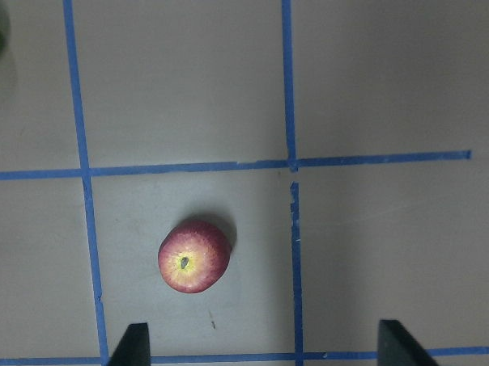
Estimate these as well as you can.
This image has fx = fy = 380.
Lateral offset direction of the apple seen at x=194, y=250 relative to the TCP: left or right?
left

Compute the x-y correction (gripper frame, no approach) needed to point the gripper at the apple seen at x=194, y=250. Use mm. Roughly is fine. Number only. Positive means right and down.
(-53, 26)

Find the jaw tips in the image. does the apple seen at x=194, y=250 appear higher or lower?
higher

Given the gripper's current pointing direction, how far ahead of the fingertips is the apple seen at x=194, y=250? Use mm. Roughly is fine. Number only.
226

